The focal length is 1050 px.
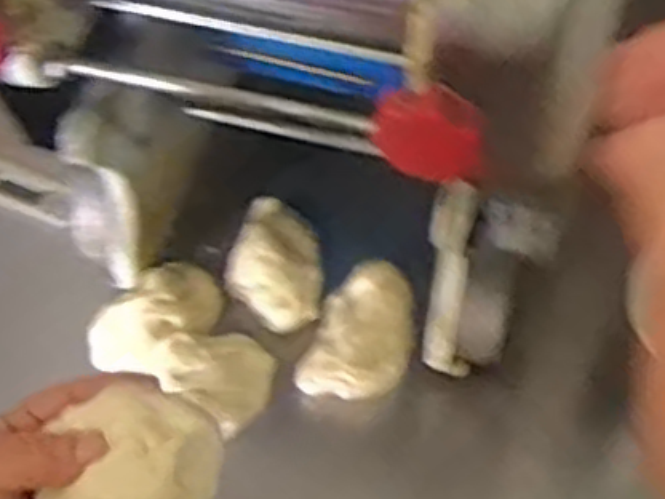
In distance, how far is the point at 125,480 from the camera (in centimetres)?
42.0

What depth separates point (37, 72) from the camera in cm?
51.7

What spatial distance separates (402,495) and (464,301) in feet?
0.94

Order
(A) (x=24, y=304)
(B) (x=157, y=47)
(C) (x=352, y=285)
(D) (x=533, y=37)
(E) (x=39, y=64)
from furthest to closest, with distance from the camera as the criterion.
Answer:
(A) (x=24, y=304), (C) (x=352, y=285), (B) (x=157, y=47), (E) (x=39, y=64), (D) (x=533, y=37)

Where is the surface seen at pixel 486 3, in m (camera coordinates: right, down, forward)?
(0.057, -0.090, 0.394)

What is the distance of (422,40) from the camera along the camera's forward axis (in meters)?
0.41

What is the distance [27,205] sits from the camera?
0.77 meters

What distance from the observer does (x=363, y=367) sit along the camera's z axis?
0.67m

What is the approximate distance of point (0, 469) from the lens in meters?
0.43

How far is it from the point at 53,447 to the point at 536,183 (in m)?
0.23

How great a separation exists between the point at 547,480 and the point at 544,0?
52.9 cm

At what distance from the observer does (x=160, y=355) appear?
2.225 ft

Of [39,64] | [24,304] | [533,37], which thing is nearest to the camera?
[533,37]

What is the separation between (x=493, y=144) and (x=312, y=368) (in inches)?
10.74

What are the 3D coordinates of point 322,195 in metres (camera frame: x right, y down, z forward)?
(-0.008, -0.043, 0.843)

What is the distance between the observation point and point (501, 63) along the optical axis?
1.350ft

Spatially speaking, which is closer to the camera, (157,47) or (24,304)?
(157,47)

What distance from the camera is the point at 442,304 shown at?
61.5 centimetres

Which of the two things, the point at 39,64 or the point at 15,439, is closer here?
the point at 15,439

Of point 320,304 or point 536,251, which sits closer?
point 536,251

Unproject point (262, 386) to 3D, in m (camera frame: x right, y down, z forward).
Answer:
(-0.045, 0.089, 0.681)

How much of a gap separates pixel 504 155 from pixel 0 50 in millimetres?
220

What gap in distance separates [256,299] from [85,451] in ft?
0.89
